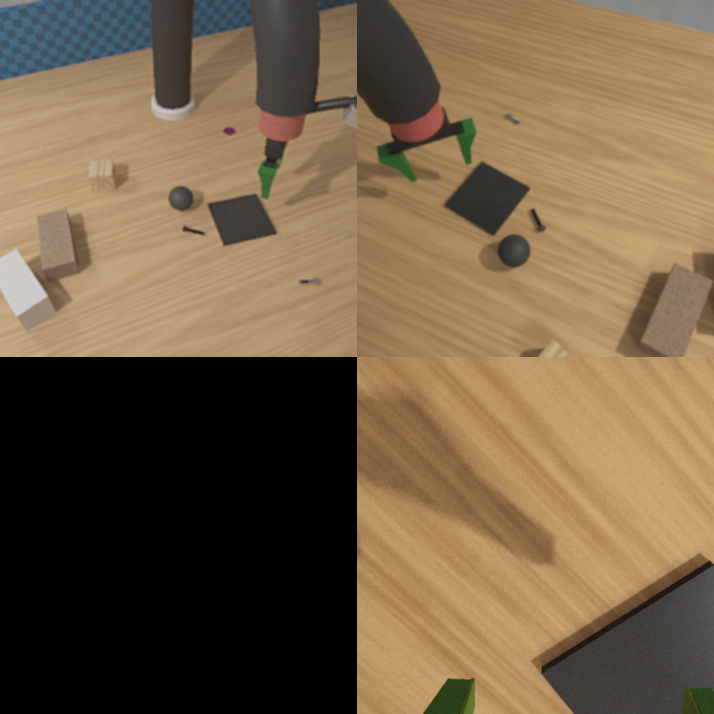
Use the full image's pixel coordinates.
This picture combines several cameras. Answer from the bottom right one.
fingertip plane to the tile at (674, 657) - 4.7 centimetres
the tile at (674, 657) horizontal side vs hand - right
